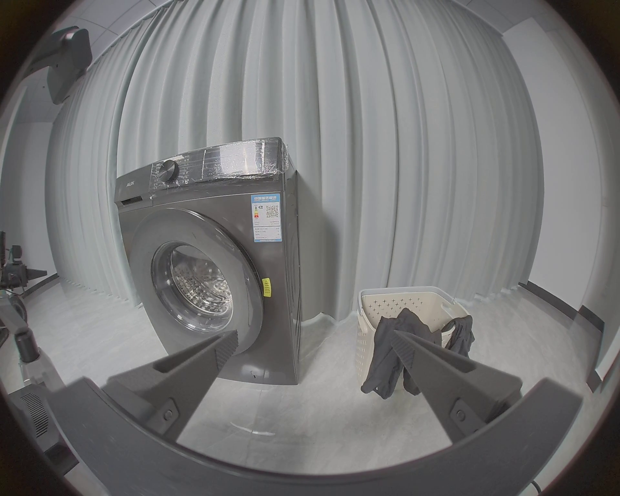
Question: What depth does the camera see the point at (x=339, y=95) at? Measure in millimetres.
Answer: Roughly 621 mm.

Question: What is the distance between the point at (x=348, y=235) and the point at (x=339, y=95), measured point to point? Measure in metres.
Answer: Roughly 0.691 m.

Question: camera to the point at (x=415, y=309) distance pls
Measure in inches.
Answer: Roughly 25.6 in.

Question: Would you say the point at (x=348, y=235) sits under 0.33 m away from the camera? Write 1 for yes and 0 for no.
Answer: 0

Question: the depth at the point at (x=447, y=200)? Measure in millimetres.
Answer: Roughly 751 mm.

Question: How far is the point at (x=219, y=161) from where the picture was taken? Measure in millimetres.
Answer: Roughly 333 mm.

